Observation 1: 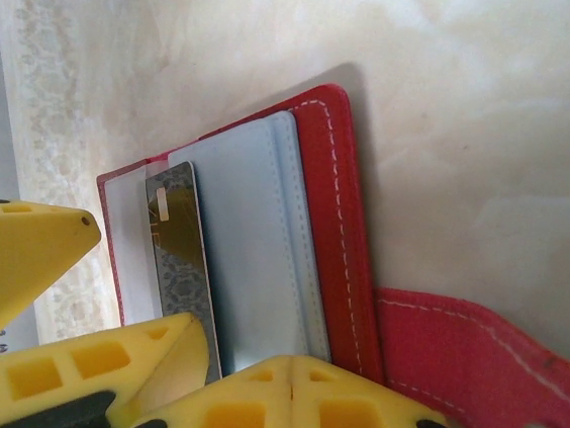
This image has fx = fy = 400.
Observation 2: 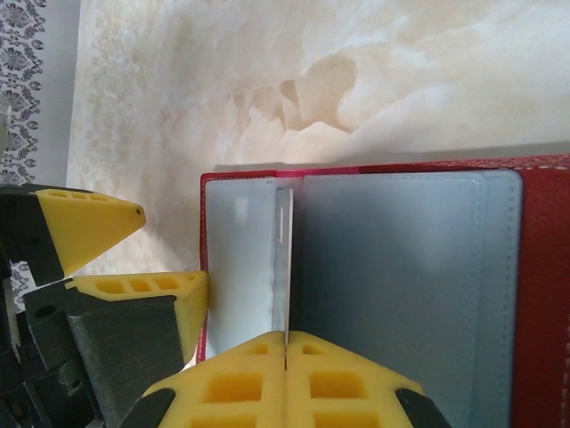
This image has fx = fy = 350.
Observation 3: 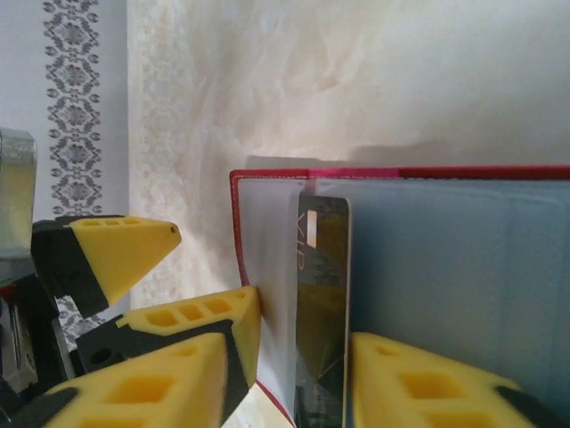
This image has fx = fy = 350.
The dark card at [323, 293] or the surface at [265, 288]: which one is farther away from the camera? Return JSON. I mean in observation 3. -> {"result": "surface at [265, 288]"}
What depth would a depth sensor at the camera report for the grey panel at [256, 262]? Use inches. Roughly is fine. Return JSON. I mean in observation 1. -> {"result_in": 4}
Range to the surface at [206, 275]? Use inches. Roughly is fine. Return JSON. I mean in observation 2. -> {"result_in": 7}
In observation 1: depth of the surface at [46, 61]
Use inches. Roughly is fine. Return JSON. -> {"result_in": 12}
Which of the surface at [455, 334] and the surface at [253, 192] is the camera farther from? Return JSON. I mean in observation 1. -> {"result": "surface at [253, 192]"}
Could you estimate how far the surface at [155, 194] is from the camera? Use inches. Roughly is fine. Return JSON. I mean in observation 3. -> {"result_in": 15}
